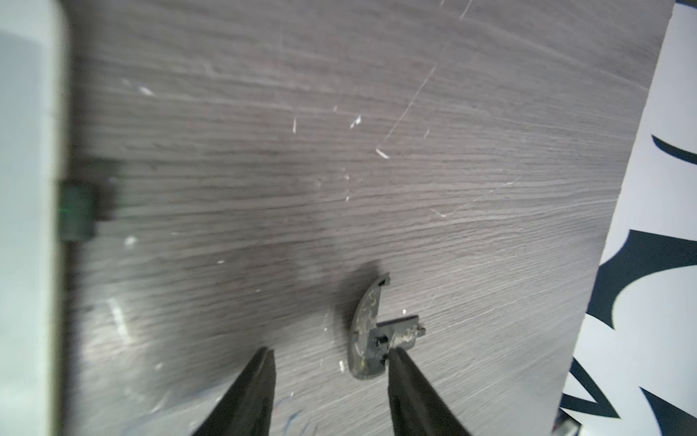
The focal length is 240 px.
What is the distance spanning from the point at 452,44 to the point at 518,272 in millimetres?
159

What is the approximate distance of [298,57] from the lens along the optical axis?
0.085 m

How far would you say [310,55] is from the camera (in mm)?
86

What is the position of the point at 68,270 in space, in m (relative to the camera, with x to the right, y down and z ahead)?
(-0.074, 0.013, 0.068)

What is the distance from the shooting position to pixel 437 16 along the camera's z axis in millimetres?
107

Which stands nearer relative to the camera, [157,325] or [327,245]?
[157,325]

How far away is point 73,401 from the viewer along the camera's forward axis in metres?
0.074

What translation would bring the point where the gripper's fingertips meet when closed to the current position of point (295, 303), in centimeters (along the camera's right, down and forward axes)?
(-1.8, -1.8, 0.9)

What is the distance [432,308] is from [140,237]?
0.478 ft

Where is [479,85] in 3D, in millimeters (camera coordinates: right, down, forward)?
(75, -66, 127)

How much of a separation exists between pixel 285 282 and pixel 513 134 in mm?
156

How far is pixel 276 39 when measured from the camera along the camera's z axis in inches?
3.14

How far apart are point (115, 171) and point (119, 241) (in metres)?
0.019

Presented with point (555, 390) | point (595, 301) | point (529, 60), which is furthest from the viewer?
point (595, 301)

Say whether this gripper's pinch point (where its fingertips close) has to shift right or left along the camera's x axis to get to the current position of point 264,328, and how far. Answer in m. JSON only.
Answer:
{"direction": "left", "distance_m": 0.030}

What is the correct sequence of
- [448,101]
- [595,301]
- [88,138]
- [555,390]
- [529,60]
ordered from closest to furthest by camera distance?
1. [88,138]
2. [448,101]
3. [529,60]
4. [555,390]
5. [595,301]

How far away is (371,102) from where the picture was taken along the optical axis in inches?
3.98

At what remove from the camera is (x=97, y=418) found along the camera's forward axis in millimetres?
78

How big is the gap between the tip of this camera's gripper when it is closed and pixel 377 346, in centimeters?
4.1

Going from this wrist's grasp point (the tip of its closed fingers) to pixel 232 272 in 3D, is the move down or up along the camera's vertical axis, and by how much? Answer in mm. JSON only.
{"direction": "up", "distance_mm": 33}

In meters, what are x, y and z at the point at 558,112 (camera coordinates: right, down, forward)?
(0.153, -0.069, 0.166)

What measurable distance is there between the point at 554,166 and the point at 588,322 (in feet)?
0.951

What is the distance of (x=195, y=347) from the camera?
8.9 centimetres

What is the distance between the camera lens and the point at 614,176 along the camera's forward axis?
234mm

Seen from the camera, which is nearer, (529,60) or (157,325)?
(157,325)

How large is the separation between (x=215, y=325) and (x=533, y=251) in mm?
224

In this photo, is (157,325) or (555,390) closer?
(157,325)
